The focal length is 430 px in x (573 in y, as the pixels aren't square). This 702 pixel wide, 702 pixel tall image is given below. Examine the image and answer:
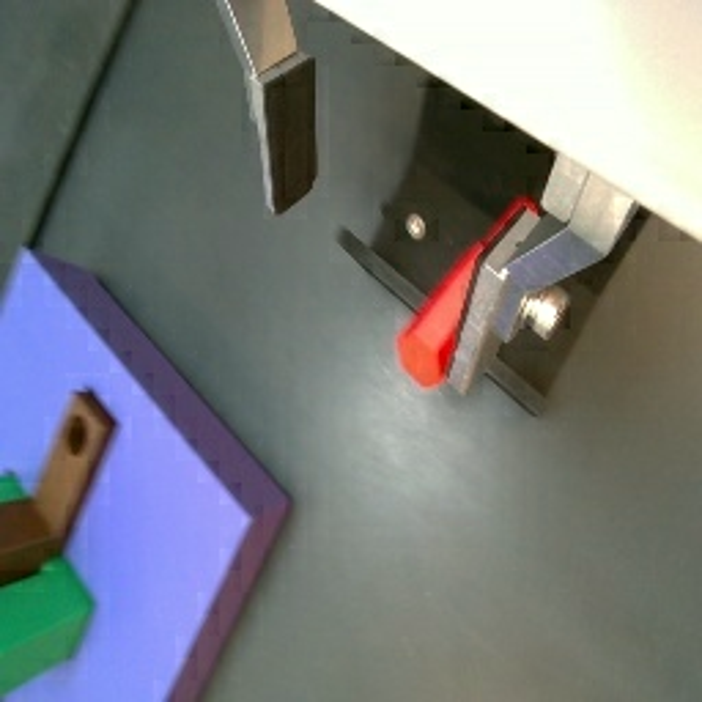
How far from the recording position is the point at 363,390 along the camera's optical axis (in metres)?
0.27

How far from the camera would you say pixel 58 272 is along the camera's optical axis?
0.31m

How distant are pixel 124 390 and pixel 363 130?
0.20 m

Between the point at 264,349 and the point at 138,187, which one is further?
the point at 138,187

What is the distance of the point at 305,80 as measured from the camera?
0.396ft

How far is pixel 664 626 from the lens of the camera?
20.8cm

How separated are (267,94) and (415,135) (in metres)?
0.17

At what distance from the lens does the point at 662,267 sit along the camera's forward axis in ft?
0.72

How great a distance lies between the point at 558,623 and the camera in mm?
223

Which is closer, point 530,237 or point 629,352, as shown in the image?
point 530,237

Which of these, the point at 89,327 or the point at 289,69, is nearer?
the point at 289,69

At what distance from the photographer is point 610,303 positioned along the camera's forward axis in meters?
0.23

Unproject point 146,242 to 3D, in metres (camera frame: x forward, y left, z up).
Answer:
(0.336, 0.154, 0.066)

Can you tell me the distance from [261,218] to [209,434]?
0.385ft

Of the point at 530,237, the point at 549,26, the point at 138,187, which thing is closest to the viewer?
the point at 549,26

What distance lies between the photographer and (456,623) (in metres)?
0.24

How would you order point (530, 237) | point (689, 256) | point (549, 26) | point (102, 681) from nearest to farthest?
point (549, 26), point (530, 237), point (689, 256), point (102, 681)

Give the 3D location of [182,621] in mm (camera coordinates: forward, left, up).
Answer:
(238, 89, -112)

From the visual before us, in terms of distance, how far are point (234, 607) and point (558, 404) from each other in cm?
21.3

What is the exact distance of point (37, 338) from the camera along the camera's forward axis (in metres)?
0.29

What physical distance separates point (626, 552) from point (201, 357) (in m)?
0.27

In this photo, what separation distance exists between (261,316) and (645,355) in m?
0.23

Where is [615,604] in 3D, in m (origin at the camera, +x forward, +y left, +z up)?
(0.215, -0.138, -0.095)
